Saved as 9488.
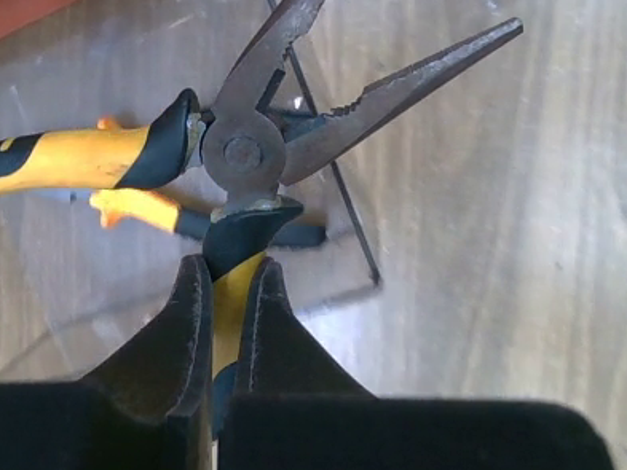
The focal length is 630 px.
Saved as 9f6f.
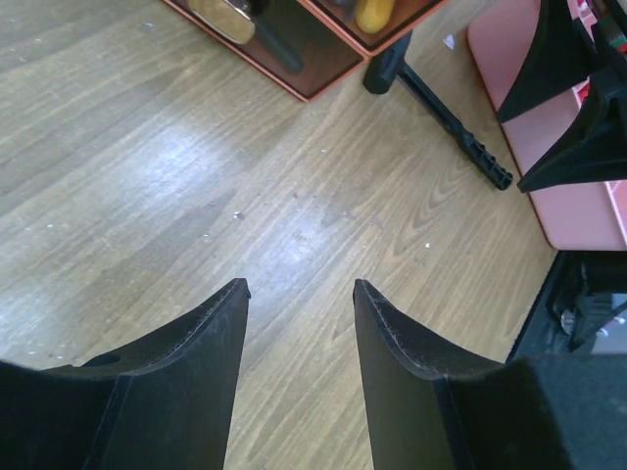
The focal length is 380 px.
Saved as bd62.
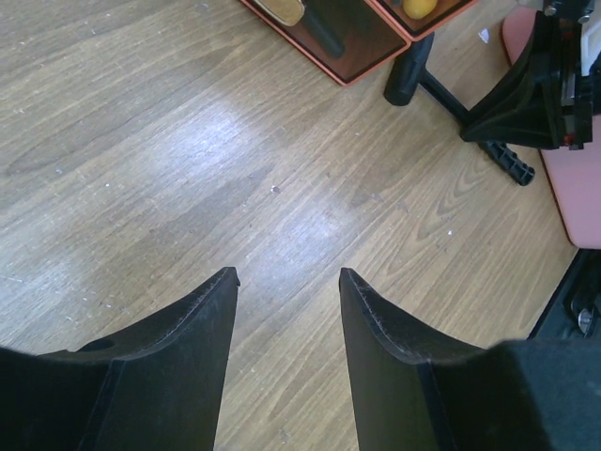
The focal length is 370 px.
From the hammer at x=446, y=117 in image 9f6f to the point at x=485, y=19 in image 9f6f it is 11.3cm.
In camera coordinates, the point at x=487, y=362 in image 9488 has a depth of 26.8cm.
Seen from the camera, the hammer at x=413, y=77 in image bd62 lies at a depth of 31.0cm.
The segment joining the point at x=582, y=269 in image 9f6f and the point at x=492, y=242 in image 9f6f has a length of 16.8cm.
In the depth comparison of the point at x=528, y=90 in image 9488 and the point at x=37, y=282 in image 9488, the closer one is the point at x=528, y=90 in image 9488.
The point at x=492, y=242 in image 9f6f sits 40.6cm from the camera.
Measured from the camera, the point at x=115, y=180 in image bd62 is 21.3cm away.
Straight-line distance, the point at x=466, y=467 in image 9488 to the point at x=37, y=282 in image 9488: 28.4cm.
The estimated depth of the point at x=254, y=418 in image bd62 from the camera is 24.6cm.
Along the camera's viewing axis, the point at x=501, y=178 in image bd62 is 38.8cm out.
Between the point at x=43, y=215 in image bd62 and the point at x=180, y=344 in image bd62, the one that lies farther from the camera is the point at x=43, y=215 in image bd62.
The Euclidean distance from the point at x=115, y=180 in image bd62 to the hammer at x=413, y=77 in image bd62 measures 24.7cm.
